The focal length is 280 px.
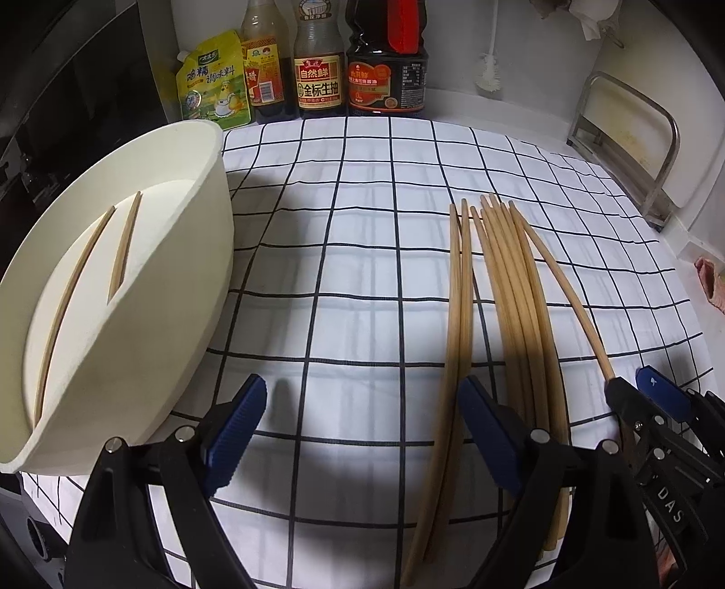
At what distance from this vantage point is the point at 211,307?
12.2 cm

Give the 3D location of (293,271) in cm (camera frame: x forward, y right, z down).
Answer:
(16.7, -4.2, -2.0)

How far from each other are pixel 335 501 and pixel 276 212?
7.67 inches

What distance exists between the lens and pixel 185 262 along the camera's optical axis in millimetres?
90

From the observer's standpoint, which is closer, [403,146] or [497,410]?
[497,410]

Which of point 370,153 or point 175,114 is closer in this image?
point 370,153

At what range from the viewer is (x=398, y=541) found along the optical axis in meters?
0.087

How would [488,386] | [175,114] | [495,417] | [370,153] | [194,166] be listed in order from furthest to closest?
[175,114], [370,153], [194,166], [488,386], [495,417]

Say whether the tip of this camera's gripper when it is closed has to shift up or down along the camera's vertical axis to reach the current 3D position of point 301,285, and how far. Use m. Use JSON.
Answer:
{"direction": "up", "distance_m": 0.046}

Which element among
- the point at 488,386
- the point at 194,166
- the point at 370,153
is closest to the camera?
the point at 488,386

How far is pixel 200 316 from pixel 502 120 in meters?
0.483

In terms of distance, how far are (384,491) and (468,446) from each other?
44mm

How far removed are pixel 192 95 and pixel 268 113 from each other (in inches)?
6.07

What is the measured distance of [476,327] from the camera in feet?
0.476

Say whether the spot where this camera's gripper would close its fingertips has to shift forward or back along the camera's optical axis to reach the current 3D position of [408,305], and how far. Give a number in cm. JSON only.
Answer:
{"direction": "forward", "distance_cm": 2.3}

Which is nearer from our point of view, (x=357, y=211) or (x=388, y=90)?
(x=357, y=211)

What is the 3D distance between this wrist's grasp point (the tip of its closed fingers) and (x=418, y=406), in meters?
0.031

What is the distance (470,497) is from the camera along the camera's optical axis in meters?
0.097

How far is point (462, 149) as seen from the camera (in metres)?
0.244

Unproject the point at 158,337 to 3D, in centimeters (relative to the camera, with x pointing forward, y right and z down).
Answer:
(8.3, -7.6, 1.2)

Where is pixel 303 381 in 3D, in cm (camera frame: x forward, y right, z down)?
(13.0, -2.8, 3.8)

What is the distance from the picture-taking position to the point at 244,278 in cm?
16.4

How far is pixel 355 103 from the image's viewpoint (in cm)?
28.0

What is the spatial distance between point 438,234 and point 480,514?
17.2cm

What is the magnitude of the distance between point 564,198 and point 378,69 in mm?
247

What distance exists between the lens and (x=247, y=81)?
26.3 cm

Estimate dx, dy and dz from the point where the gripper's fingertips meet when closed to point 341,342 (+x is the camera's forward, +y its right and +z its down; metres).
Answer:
(0.011, -0.010, -0.015)
